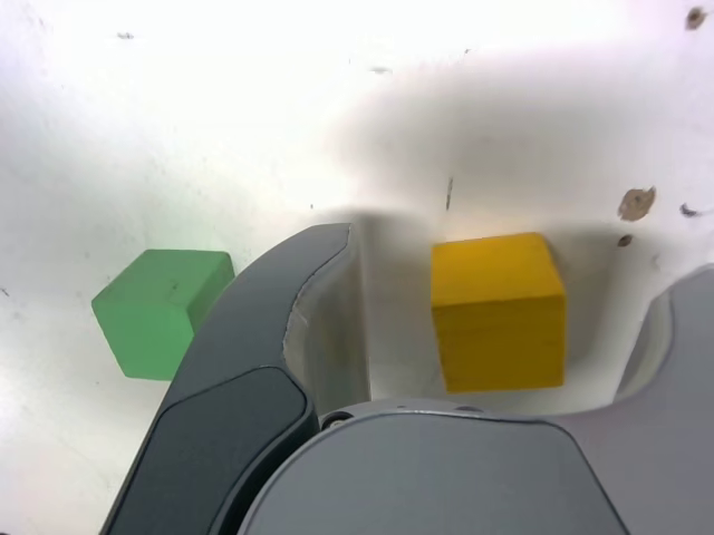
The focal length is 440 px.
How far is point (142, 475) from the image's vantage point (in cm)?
6.2

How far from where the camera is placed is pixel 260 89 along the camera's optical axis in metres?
0.149

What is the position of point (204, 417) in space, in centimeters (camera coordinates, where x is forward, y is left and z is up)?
(7.0, 2.4, -2.4)

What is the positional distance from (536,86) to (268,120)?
0.089 m

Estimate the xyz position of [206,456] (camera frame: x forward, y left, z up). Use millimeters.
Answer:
(64, 22, -28)

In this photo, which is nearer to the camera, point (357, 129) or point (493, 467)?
point (493, 467)

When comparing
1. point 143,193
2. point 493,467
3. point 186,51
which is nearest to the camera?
point 493,467

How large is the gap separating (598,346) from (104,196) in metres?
0.219

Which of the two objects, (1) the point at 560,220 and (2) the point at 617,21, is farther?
(1) the point at 560,220

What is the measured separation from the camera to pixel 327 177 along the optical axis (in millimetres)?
162

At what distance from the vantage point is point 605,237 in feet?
0.518

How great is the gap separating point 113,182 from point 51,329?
110mm

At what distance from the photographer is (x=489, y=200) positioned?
0.516 feet

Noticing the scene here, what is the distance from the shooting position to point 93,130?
16.7cm

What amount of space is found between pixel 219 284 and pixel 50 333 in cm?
12.9

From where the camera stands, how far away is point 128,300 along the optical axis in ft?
0.523

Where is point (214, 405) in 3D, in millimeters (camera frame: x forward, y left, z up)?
(71, 23, -23)

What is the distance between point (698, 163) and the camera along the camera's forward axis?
14.0cm

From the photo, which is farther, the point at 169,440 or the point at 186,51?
the point at 186,51

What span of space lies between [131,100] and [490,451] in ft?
0.544

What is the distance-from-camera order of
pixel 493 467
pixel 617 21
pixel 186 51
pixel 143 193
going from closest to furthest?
pixel 493 467 → pixel 617 21 → pixel 186 51 → pixel 143 193

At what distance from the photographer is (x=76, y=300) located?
219mm

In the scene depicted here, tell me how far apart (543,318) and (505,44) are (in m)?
0.084
